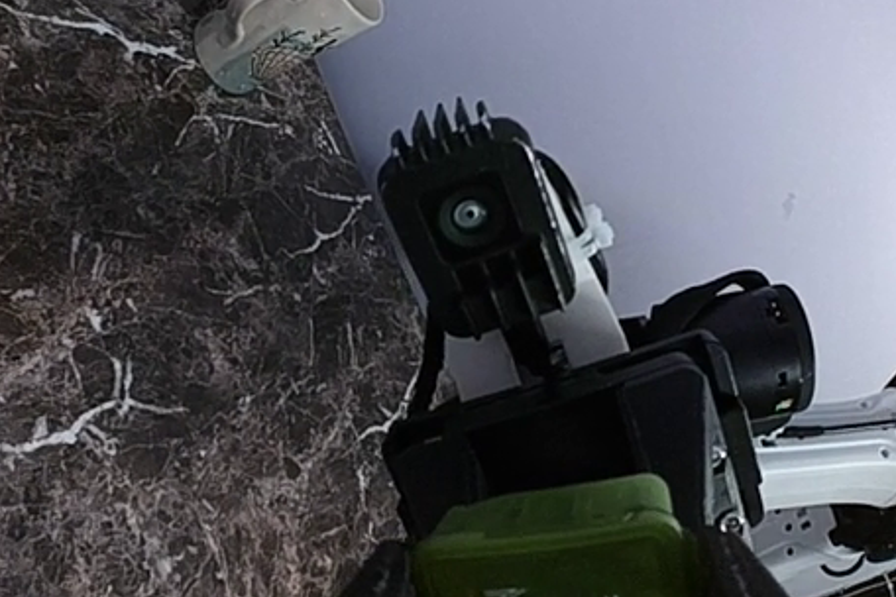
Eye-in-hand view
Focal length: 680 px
The mug is how far from the camera?

45.0 cm

By how much, and which way, is the mug off to the side of the gripper?

17.0 cm left

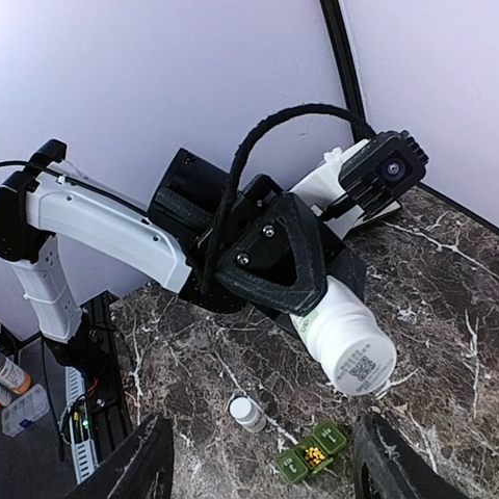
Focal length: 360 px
The green box at pixel (332, 441) is how far from the camera?

38.2 cm

By how much, and which way, is the white bottle at pixel (341, 335) off to the side of the gripper?

2.7 cm right

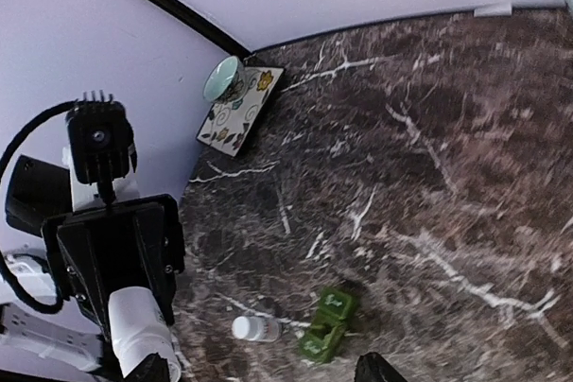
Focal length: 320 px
The white round cap is how far from the camera?

38.5 cm

By how much, and which way, is the white round cap off to the side of the gripper?

2.5 cm left

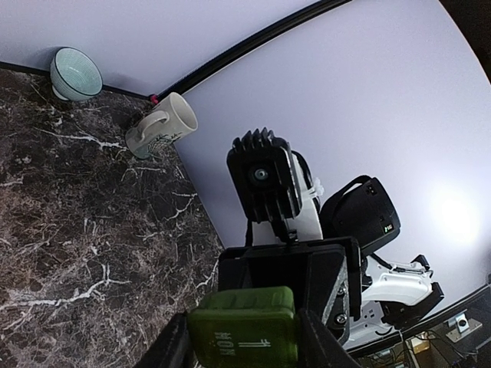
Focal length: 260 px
The mug is how far from the camera?

47.2 cm

By how much, and which way, is the mug off to the side of the gripper?

13.1 cm left

